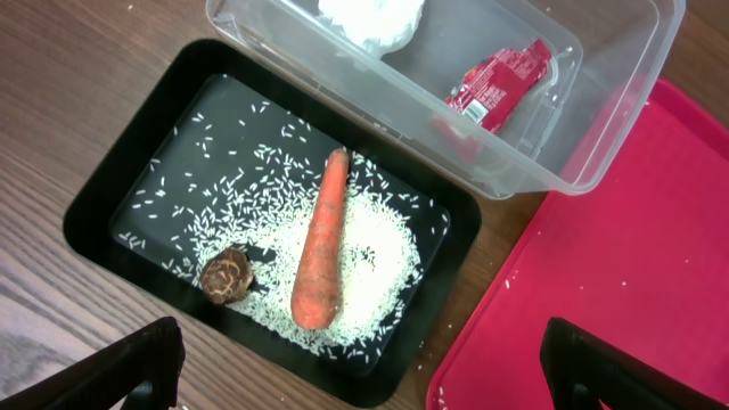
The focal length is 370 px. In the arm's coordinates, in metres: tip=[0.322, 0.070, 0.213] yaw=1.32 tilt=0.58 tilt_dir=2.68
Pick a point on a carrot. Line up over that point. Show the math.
Carrot: at (314, 296)
Going straight down, the gripper lands at: (327, 277)
Gap right in the image: about -0.009 m
Gap up in the image: about -0.014 m
Image right, in the arm's axes = (cos(yaw), sin(yaw)) = (cos(1.32), sin(1.32)) = (0.248, 0.969)
Image up, in the arm's axes = (-sin(yaw), cos(yaw)) = (-0.969, 0.248)
Move = gap right * image right + gap up * image up = -0.009 * (0.248, 0.969) + (-0.014) * (-0.969, 0.248) = (0.011, -0.012) m
New position = tip + move = (0.322, 0.070) + (0.011, -0.012) = (0.333, 0.058) m
Length of the move = sqrt(0.011^2 + (-0.012)^2) = 0.016 m
Lined up to begin with (within 0.02 m)? 0.016 < 0.02, so yes
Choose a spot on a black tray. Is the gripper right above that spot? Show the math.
Black tray: at (198, 87)
Going straight down, the gripper lands at: (327, 277)
Gap right in the image: about -0.111 m
Gap up in the image: about 0.155 m
Image right, in the arm's axes = (cos(yaw), sin(yaw)) = (cos(1.32), sin(1.32)) = (0.248, 0.969)
Image up, in the arm's axes = (-sin(yaw), cos(yaw)) = (-0.969, 0.248)
Move = gap right * image right + gap up * image up = -0.111 * (0.248, 0.969) + 0.155 * (-0.969, 0.248) = (-0.178, -0.069) m
New position = tip + move = (0.322, 0.070) + (-0.178, -0.069) = (0.144, 0.001) m
Length of the move = sqrt((-0.178)^2 + (-0.069)^2) = 0.191 m
Lined up (within 0.02 m)? 0.191 >= 0.02, so no
